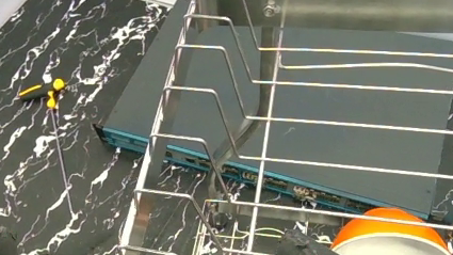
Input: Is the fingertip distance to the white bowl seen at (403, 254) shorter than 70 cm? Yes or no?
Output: yes
